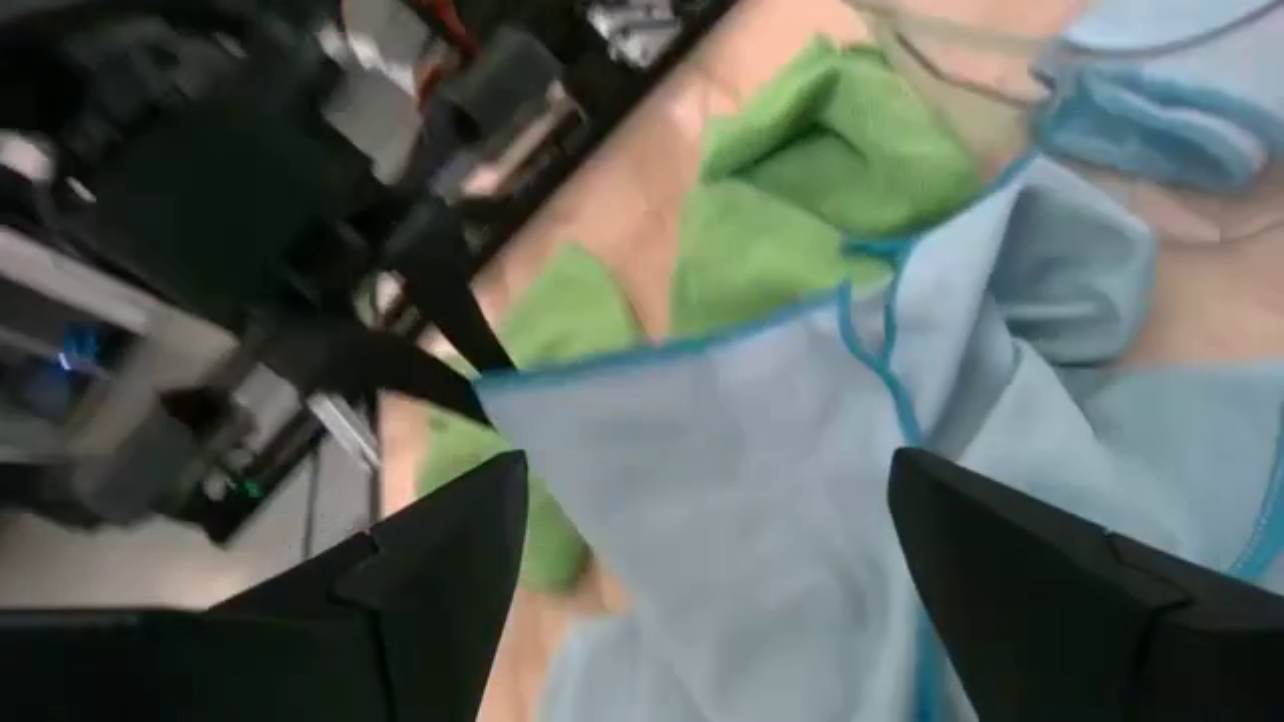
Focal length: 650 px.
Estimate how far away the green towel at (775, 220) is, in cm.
32.7
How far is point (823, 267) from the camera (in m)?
0.30
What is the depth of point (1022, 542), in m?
0.07
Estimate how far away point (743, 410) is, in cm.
24.9
